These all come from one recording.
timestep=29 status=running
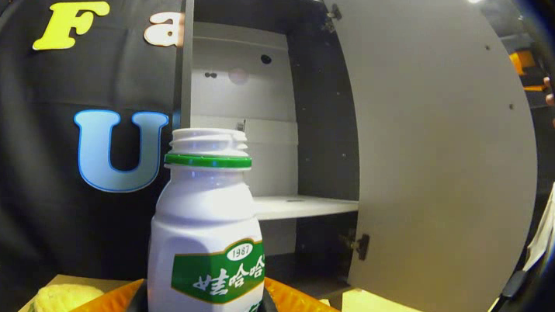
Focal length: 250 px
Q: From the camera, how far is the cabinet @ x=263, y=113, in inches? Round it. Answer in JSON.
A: {"result_in": 28}
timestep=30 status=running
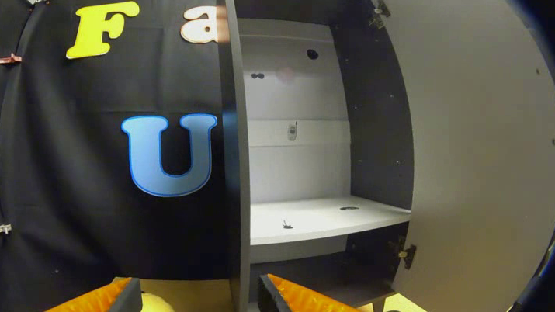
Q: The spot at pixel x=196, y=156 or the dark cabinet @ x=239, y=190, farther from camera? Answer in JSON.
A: {"result": "spot at pixel x=196, y=156"}
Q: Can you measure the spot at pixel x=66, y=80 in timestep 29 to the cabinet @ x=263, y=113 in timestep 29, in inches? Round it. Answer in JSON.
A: {"result_in": 27}
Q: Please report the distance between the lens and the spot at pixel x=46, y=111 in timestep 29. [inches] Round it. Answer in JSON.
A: {"result_in": 21}
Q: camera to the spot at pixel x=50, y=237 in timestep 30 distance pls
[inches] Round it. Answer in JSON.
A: {"result_in": 21}
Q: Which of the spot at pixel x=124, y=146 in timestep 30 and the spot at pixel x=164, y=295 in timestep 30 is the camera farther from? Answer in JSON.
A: {"result": "spot at pixel x=124, y=146 in timestep 30"}
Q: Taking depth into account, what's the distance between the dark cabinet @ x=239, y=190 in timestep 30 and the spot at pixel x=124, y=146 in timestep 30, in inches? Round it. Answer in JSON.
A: {"result_in": 22}
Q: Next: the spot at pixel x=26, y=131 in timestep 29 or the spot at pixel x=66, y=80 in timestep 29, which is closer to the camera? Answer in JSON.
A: {"result": "spot at pixel x=26, y=131 in timestep 29"}
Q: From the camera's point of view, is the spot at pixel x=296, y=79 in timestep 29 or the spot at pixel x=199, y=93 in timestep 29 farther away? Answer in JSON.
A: {"result": "spot at pixel x=296, y=79 in timestep 29"}
